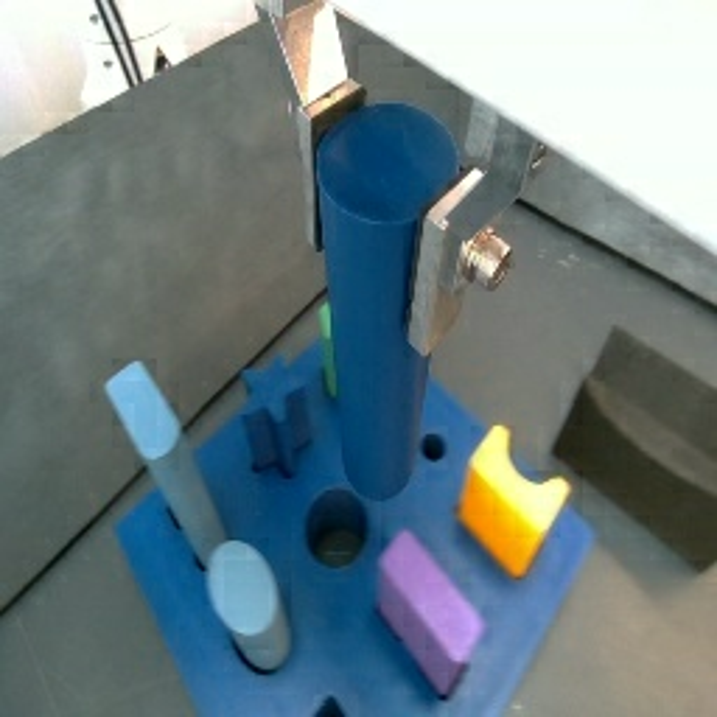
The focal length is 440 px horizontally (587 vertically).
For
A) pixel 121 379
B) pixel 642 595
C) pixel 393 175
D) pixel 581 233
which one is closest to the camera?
pixel 393 175

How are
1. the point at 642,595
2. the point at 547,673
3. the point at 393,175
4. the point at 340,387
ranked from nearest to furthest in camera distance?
the point at 393,175
the point at 340,387
the point at 547,673
the point at 642,595

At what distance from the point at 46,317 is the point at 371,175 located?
31.4cm

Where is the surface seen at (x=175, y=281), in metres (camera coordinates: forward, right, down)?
(0.387, -0.155, -0.053)

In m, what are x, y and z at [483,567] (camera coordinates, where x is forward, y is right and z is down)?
(0.276, 0.084, 0.098)

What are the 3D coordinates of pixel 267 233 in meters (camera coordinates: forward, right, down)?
(0.436, -0.082, -0.095)

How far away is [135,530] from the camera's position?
29.6 centimetres

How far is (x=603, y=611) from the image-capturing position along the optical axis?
307mm

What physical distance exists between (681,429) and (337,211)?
37.8 centimetres

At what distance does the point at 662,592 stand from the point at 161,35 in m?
0.617

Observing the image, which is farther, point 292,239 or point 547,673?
point 292,239

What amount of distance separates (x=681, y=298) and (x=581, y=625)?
31.0cm

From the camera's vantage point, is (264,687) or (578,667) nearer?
(264,687)

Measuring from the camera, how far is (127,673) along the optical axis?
29.6 centimetres

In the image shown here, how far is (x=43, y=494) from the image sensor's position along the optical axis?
32.7 cm

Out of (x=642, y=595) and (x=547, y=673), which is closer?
(x=547, y=673)

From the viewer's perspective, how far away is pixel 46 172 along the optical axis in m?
0.338

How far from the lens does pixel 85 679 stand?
0.295 meters

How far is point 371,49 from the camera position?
0.509 meters

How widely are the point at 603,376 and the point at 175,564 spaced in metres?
0.374

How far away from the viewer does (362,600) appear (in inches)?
10.56

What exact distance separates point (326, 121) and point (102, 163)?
30.0 centimetres

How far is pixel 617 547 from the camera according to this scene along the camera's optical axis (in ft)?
1.080
